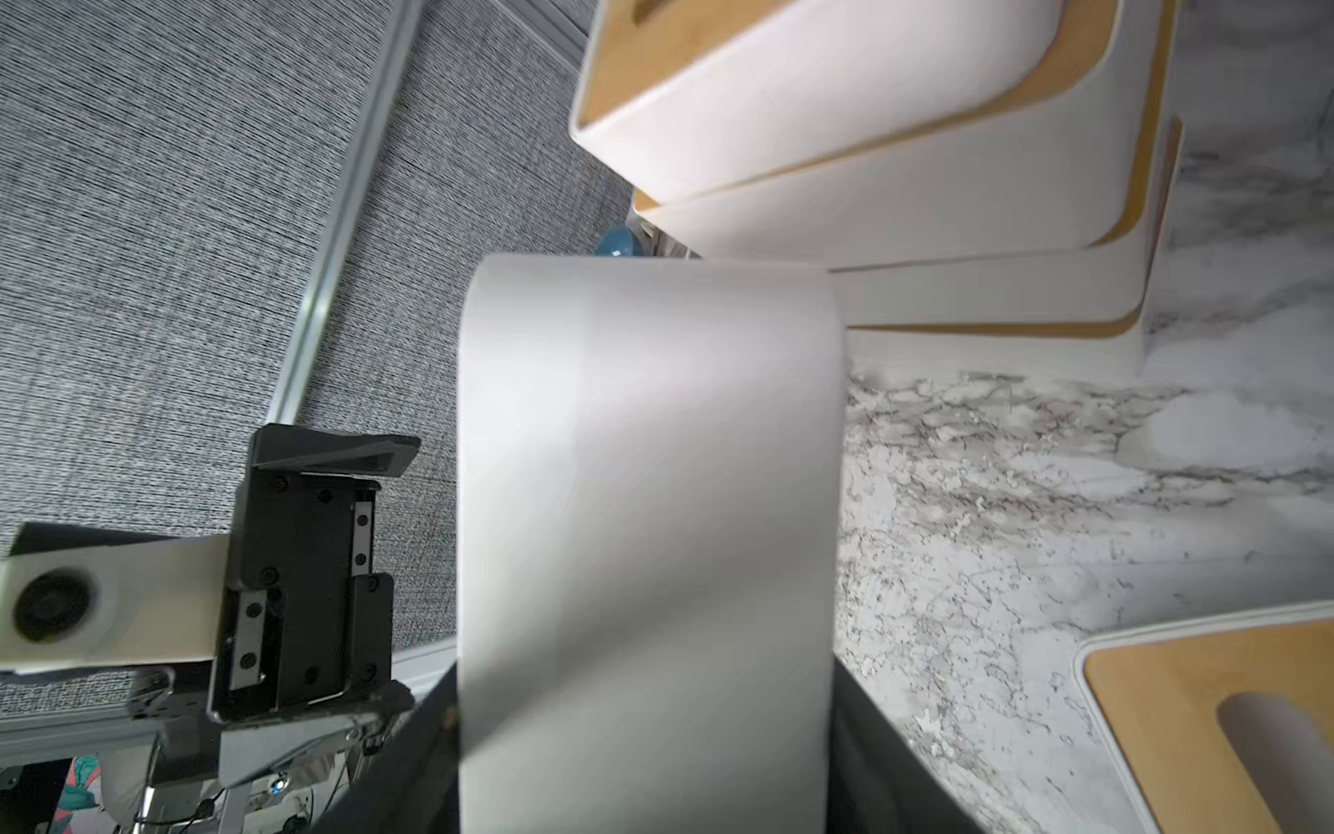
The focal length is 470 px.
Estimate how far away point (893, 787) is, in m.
0.07
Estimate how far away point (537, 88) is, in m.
0.76
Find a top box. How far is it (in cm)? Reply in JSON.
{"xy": [725, 91], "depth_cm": 17.1}
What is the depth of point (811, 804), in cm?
7.7
